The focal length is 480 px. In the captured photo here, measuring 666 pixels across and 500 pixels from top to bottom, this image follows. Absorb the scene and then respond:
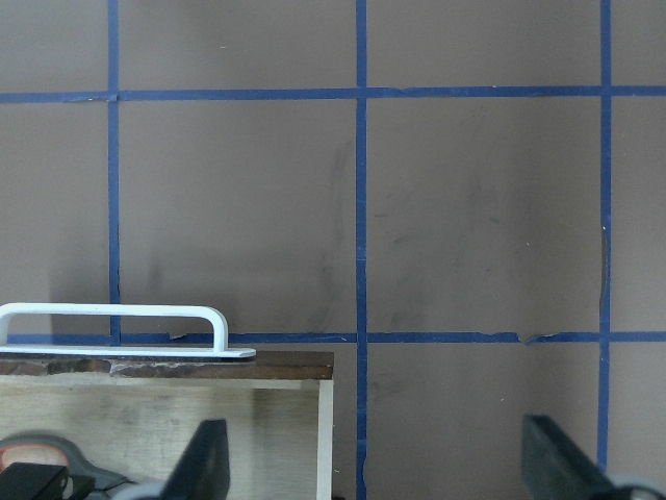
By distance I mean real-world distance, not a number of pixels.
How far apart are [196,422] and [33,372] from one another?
11.9 centimetres

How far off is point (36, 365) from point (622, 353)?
50.6cm

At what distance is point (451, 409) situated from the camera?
480mm

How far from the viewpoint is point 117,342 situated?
1.576 ft

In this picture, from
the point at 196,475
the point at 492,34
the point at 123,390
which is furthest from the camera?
the point at 492,34

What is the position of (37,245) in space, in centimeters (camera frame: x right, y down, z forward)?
(-30.0, -0.2, 47.8)

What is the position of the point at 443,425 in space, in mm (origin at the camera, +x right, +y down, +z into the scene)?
(105, 178, 481)

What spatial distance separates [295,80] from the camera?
1.551 feet

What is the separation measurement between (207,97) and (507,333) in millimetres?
378

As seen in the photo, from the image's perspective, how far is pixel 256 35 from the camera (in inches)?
18.56

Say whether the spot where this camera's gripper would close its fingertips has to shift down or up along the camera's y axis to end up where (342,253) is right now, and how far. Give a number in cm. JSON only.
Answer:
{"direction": "up", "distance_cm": 5.3}

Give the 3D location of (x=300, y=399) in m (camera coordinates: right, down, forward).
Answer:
(-0.029, 0.116, 0.367)

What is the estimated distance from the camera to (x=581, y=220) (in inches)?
18.70

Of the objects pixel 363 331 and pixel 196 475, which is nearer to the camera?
pixel 196 475

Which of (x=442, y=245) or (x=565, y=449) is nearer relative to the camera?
(x=565, y=449)

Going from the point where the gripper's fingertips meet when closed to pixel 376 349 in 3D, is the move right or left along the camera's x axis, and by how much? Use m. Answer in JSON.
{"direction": "right", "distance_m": 0.026}

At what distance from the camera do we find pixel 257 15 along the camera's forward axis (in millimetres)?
471

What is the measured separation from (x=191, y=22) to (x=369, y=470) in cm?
47.8

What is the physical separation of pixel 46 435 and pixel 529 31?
0.552 m

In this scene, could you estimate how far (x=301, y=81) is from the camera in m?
0.473

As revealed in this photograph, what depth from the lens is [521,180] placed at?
474 millimetres

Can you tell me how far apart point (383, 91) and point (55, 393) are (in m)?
0.387

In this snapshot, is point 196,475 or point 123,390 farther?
point 123,390

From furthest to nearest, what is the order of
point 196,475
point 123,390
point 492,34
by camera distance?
1. point 492,34
2. point 123,390
3. point 196,475

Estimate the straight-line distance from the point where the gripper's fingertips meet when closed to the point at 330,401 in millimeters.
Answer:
168

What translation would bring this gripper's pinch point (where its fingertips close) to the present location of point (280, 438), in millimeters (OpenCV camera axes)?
(-55, 85, 205)

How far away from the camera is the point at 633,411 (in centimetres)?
48.0
